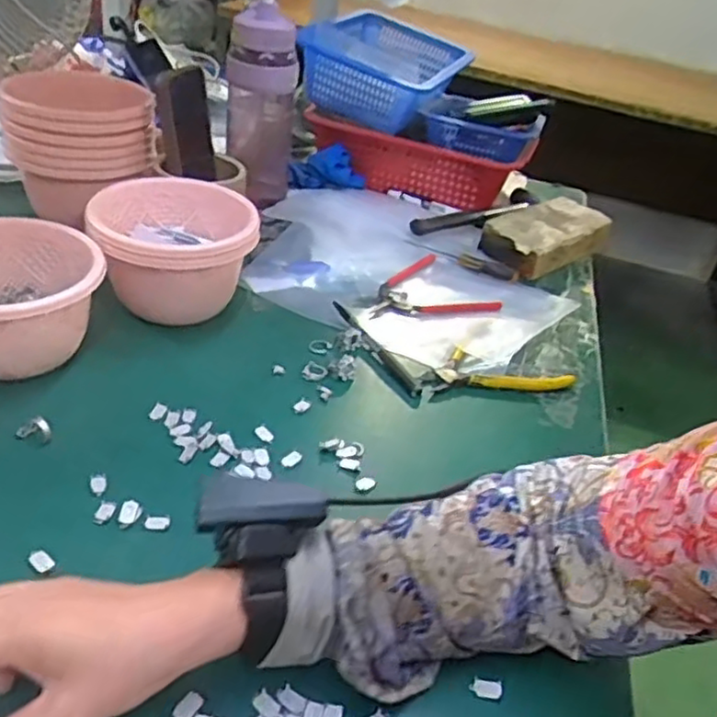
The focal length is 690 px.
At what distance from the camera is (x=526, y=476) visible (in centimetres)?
40.9

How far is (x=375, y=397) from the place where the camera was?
0.618 m

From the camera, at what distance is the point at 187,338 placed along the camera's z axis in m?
0.650

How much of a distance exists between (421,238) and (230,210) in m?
0.272

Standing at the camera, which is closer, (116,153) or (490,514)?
(490,514)

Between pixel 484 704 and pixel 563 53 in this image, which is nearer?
pixel 484 704

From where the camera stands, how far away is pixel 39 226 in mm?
602

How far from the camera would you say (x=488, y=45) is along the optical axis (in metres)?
2.292

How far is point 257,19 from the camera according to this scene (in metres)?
0.751

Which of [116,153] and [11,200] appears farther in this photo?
[11,200]

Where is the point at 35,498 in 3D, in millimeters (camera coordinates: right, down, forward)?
(-215, 93, 460)

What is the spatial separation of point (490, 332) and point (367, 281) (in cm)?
15.3

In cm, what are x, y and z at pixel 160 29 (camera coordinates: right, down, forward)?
(-67.2, -111.4, 234.6)

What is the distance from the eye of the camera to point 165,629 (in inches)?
13.30

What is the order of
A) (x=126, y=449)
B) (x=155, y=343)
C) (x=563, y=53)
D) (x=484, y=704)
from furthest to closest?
1. (x=563, y=53)
2. (x=155, y=343)
3. (x=126, y=449)
4. (x=484, y=704)

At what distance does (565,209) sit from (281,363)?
0.540m

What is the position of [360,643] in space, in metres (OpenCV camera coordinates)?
(0.001, 0.147, 0.358)

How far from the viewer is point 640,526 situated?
0.336m

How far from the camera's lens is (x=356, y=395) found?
616 mm

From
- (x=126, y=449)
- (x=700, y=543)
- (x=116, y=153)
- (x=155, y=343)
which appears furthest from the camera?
(x=116, y=153)

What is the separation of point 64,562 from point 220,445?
14.4 cm

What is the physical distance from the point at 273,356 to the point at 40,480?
0.234 meters

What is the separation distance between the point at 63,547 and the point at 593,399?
1.594ft
